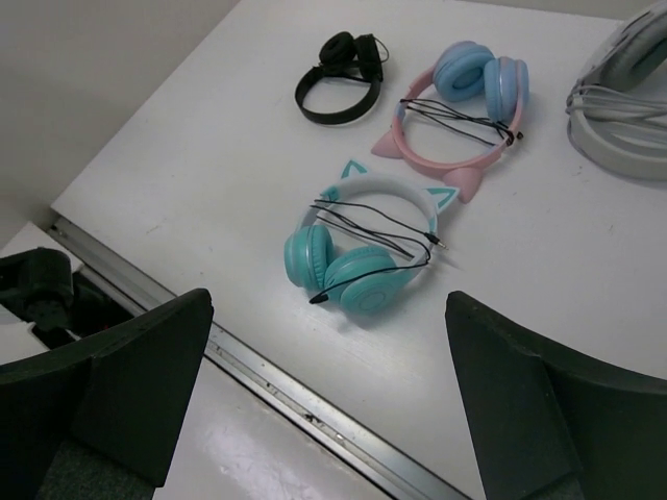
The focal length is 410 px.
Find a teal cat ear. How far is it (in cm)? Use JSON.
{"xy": [443, 195], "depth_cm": 53.7}
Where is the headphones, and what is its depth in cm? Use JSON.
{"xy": [466, 72], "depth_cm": 57.0}
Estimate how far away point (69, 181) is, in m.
0.781
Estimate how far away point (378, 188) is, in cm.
58.9
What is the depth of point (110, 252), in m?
0.677
